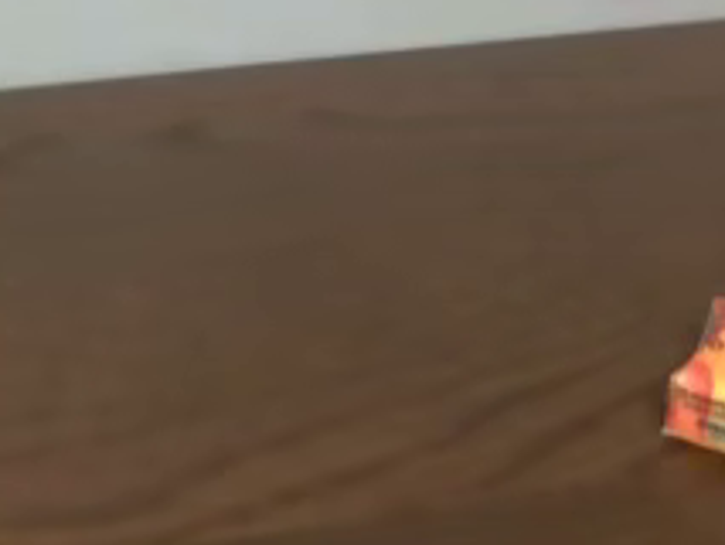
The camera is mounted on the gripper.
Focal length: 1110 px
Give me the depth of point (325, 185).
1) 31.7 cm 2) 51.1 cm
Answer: 2
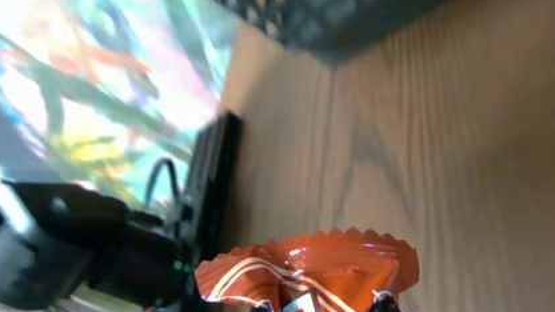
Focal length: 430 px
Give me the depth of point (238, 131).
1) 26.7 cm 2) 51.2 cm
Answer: 2
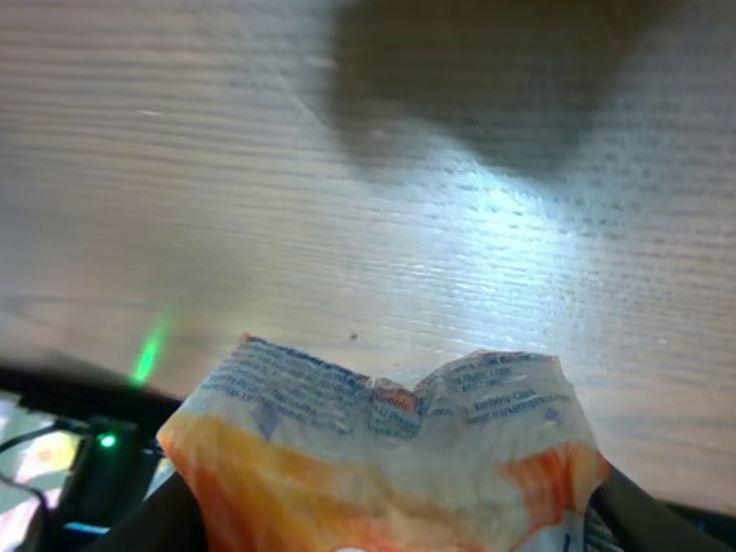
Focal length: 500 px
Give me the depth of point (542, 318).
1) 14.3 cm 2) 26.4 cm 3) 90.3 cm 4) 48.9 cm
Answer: 1
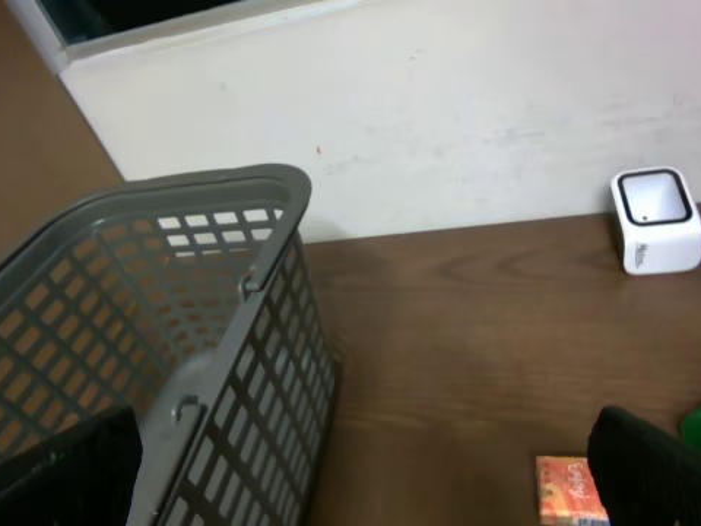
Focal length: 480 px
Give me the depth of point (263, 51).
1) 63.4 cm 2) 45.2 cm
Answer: 1
